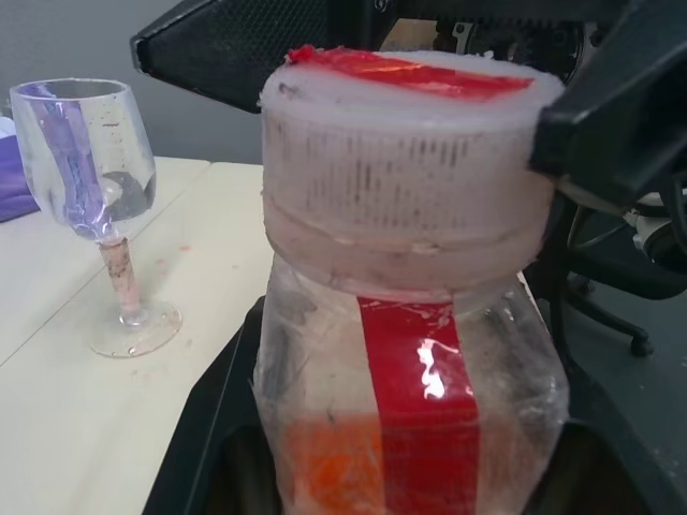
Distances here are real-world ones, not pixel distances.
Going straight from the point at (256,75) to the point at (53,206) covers 21 centimetres.
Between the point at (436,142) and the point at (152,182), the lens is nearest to the point at (436,142).
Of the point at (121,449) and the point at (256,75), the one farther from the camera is the point at (121,449).
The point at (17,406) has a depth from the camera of 27 centimetres.
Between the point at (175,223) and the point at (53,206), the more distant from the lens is the point at (175,223).
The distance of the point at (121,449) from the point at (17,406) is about 8 centimetres.
